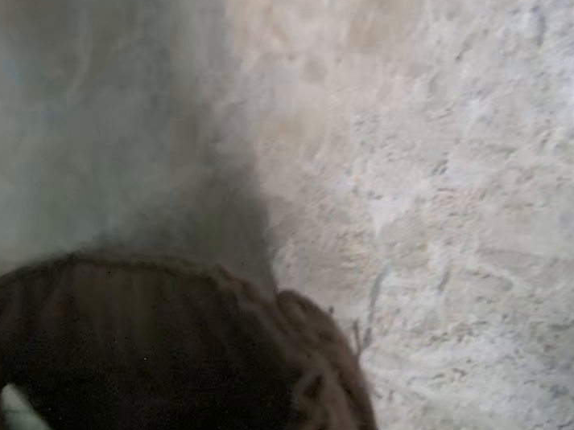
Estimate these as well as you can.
Does the gap between the lens and the point at (x=565, y=132) exceed 20 centimetres? (yes/no)
No.
How far away does the point at (x=358, y=28) sit from the point where this was shot?
13.0 centimetres.
Guess how far the point at (x=456, y=331) is from the lens.
14.9 centimetres.
Compute the depth of the point at (x=73, y=50) in camera coordinates.
14.7 centimetres.
